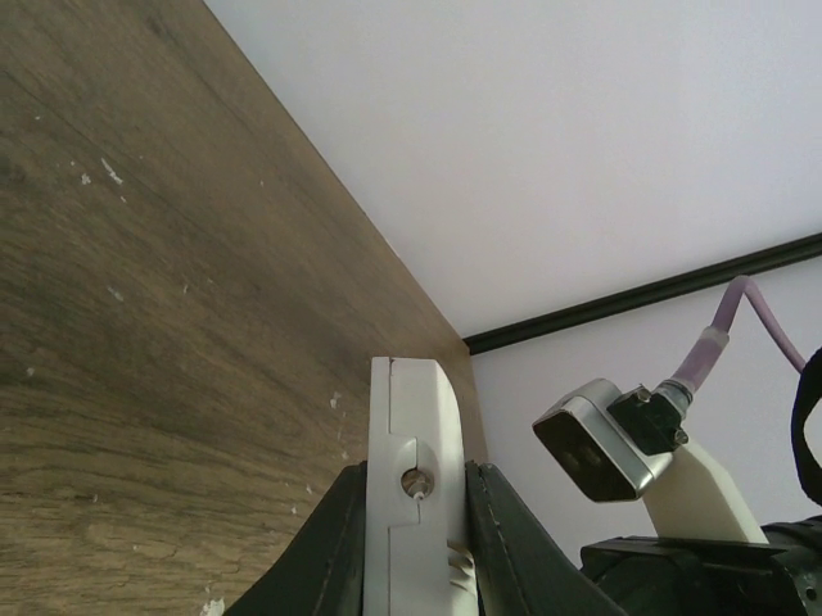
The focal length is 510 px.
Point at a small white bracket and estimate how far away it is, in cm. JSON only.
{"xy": [418, 558], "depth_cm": 7.3}
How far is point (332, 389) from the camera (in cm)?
42.4
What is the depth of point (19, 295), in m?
0.20
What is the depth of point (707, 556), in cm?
17.0
